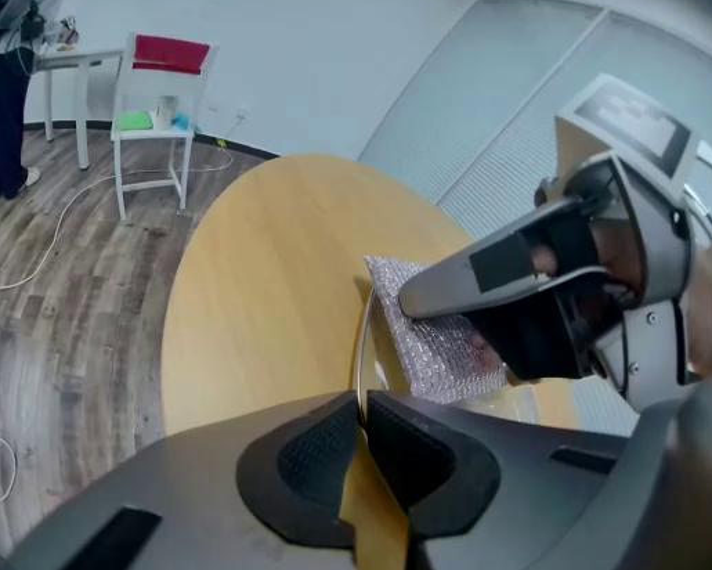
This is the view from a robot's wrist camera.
Of point (349, 418) and point (275, 293), the more remote from the camera is point (275, 293).
Of point (387, 217) and point (358, 108), the one sitting further away is point (358, 108).
Of point (336, 123) and point (338, 359), the one nearer the lens is point (338, 359).
